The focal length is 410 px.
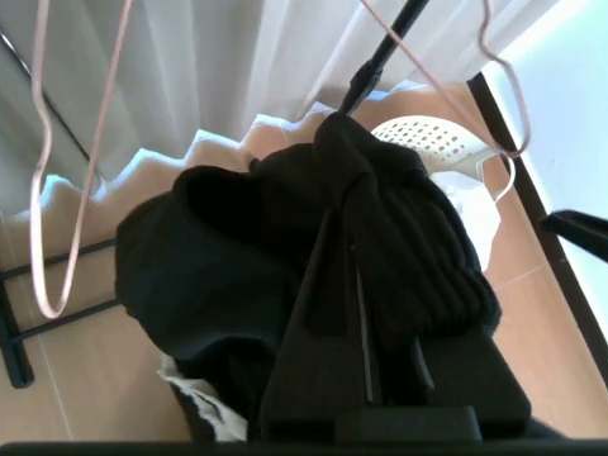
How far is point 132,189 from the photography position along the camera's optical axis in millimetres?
1216

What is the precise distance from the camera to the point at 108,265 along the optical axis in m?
1.175

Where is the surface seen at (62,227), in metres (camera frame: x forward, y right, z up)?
(1.144, -0.636, 0.002)

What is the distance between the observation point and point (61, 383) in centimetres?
109.8

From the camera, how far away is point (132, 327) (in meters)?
1.172

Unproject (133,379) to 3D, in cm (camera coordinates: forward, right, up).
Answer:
(113.8, -45.3, -40.5)

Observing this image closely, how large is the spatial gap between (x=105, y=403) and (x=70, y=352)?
16.1 centimetres

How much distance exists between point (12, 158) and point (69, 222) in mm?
260

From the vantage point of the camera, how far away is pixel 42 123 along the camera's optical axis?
2.823ft

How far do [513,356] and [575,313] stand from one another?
0.343m

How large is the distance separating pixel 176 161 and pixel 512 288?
1.297 metres

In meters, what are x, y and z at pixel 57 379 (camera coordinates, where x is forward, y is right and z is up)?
(1.099, -0.625, -0.387)

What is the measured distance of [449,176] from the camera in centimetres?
134.4

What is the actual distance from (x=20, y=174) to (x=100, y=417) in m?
0.631

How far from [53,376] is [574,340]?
176.2cm

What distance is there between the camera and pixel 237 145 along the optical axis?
1317 millimetres

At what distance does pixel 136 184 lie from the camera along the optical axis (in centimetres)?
122.2

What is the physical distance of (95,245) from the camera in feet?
3.757
